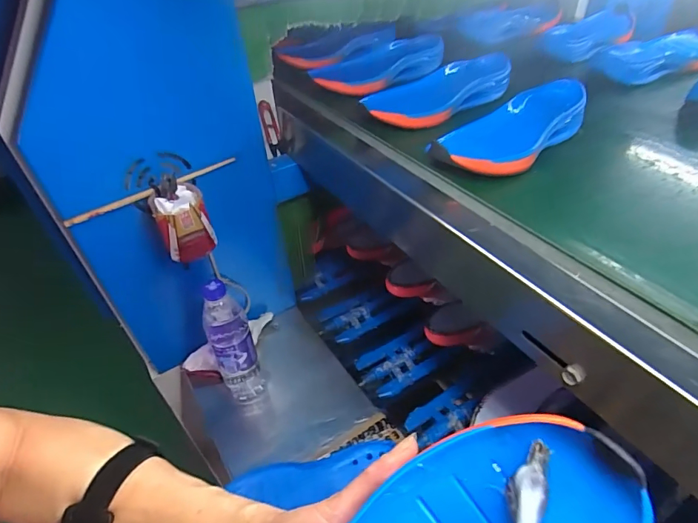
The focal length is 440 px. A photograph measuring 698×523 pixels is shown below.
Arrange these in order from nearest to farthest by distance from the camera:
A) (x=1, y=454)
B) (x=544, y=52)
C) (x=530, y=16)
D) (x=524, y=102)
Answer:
(x=1, y=454)
(x=524, y=102)
(x=544, y=52)
(x=530, y=16)

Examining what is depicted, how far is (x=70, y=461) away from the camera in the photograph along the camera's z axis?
0.30 m

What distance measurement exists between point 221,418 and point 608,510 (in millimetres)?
674

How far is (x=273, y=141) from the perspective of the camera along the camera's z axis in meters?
0.68

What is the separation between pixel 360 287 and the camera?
92.9 cm

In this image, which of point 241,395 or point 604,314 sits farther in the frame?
point 241,395

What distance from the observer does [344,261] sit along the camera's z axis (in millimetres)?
979

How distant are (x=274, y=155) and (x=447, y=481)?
577 millimetres

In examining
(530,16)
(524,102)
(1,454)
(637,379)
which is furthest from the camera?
(530,16)

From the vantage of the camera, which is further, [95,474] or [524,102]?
[524,102]

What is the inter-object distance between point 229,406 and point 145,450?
1.457 ft

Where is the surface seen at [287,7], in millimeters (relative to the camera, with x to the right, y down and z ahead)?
(-81, -335, 575)

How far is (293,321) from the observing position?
84.0 centimetres

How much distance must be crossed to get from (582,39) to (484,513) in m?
0.78

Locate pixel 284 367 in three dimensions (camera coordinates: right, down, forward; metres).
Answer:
(-0.117, 0.194, 0.796)

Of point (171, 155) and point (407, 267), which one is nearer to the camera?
point (171, 155)

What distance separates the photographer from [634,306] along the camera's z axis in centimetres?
34.1

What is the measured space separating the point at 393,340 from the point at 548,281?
484 mm

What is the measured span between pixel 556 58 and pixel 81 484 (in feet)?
2.71

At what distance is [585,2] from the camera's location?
858 millimetres

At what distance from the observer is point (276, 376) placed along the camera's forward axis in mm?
788

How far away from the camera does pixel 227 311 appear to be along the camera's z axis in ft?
2.16

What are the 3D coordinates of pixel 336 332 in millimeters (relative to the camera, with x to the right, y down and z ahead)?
(-25, 139, 848)
